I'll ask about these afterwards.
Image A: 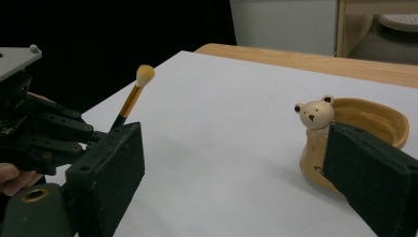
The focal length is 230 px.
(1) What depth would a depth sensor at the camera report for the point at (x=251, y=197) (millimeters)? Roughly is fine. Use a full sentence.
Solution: The point at (x=251, y=197) appears at a camera distance of 258 millimetres.
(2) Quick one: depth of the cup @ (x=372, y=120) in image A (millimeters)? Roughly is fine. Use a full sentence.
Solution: The cup @ (x=372, y=120) in image A has a depth from the camera of 220 millimetres.
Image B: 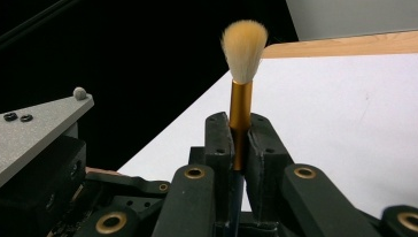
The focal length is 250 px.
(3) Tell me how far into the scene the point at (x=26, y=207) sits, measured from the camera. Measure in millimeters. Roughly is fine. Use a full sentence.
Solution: The distance between the lens and the point at (x=26, y=207) is 94 millimetres.
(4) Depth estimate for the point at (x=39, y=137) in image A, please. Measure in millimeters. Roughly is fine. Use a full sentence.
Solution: The point at (x=39, y=137) in image A is at a depth of 203 millimetres.
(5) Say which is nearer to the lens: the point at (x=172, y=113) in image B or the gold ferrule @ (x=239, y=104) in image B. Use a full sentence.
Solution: Depth-wise, of the point at (x=172, y=113) in image B and the gold ferrule @ (x=239, y=104) in image B, the nearer is the gold ferrule @ (x=239, y=104) in image B.
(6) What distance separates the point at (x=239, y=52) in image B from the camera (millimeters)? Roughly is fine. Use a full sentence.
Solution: The point at (x=239, y=52) in image B has a depth from the camera of 85 millimetres.
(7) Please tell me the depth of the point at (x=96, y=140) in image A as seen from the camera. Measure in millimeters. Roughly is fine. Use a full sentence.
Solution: The distance from the camera to the point at (x=96, y=140) in image A is 230 millimetres.
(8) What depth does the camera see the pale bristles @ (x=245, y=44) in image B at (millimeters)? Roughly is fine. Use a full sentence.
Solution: From the look of it, the pale bristles @ (x=245, y=44) in image B is 84 millimetres from the camera.
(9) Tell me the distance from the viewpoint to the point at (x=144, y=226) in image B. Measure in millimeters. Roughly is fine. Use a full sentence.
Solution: The point at (x=144, y=226) in image B appears at a camera distance of 62 millimetres.
